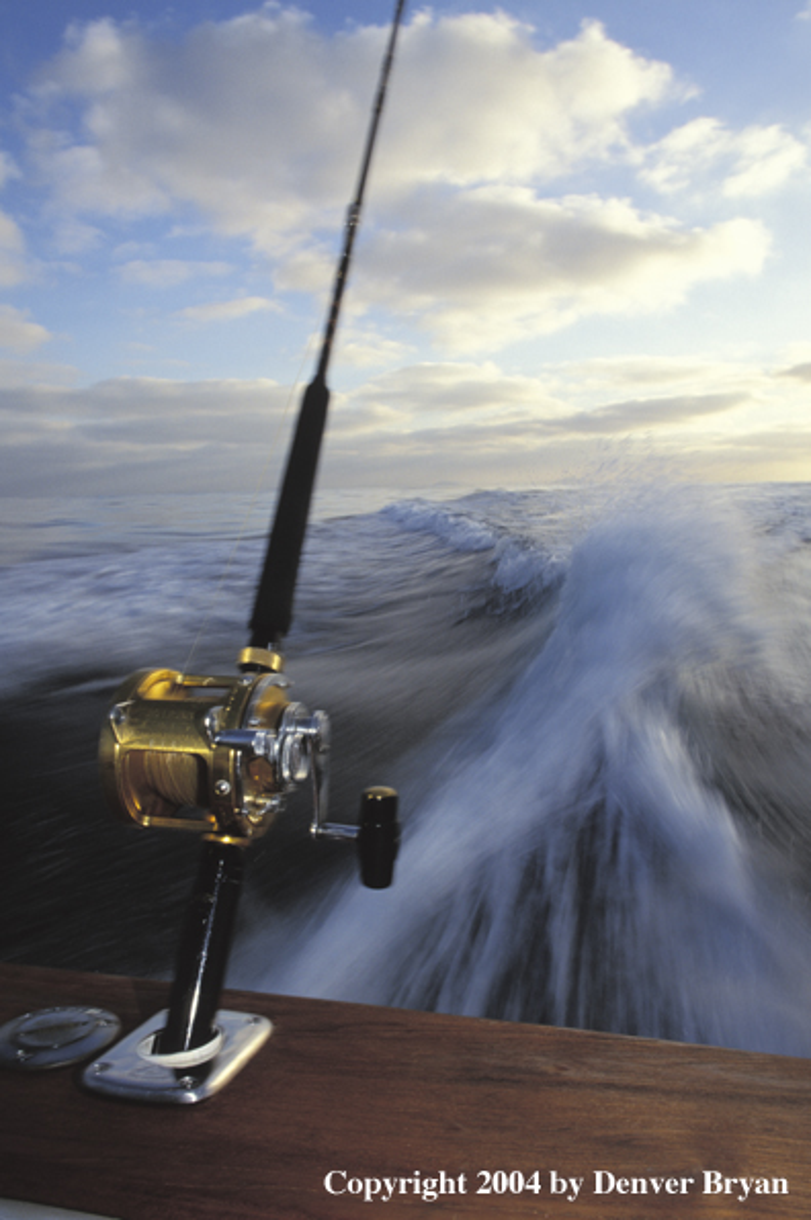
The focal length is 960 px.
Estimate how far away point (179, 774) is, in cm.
52.7
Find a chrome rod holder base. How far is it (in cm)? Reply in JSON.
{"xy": [177, 1071], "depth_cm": 54.8}
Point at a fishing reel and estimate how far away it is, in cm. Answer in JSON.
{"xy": [230, 760], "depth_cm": 50.6}
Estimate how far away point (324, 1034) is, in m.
0.61
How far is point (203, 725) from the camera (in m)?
0.51
